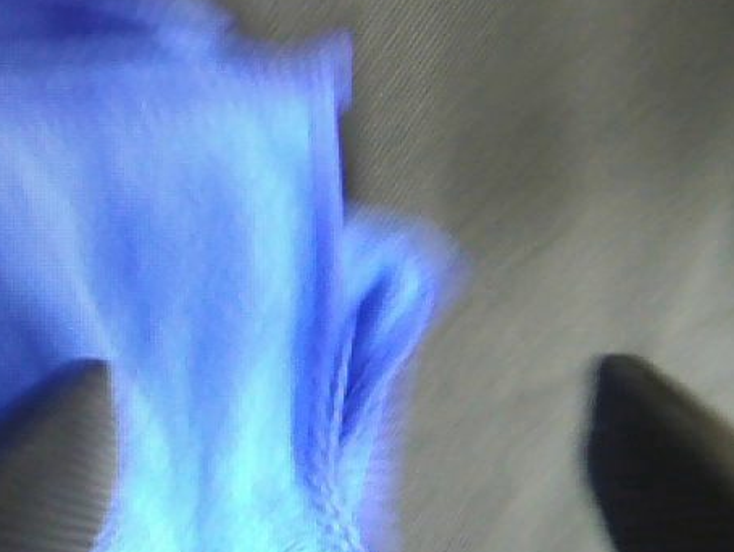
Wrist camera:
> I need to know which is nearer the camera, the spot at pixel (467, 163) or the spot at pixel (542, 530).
the spot at pixel (467, 163)
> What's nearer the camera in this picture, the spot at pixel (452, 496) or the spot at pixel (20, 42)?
the spot at pixel (20, 42)
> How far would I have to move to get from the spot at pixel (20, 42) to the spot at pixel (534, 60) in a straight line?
6.0 inches
